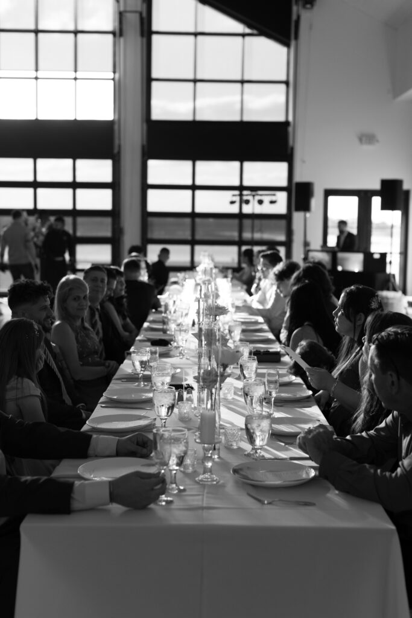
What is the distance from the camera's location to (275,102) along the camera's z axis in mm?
14398

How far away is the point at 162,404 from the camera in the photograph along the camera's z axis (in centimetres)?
232

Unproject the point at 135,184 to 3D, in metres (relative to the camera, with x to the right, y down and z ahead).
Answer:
(-1.35, -2.39, 14.45)

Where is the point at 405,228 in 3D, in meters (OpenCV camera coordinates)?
(3.78, -1.53, 14.34)

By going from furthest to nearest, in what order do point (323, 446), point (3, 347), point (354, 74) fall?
1. point (354, 74)
2. point (3, 347)
3. point (323, 446)

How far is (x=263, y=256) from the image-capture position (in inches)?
331

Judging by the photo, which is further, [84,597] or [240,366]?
[240,366]

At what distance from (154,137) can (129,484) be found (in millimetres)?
13232

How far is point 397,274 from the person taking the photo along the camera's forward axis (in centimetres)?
1433

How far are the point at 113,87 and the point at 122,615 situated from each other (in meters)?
13.7

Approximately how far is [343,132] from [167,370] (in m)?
12.2

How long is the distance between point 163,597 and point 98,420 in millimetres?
982

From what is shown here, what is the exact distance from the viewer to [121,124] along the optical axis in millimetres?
14445

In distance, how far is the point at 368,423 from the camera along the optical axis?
262cm

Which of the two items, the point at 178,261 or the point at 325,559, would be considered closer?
the point at 325,559

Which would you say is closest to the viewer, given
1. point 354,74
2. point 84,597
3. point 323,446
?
point 84,597

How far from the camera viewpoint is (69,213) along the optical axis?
1447cm

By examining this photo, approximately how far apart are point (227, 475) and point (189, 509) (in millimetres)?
279

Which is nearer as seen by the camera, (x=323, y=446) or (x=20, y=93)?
(x=323, y=446)

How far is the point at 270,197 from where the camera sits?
1445cm

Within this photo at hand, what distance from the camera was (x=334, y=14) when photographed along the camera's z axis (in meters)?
14.0

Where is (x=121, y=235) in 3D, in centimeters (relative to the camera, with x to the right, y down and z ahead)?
(-161, -141, 1441)

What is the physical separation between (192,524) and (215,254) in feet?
43.0
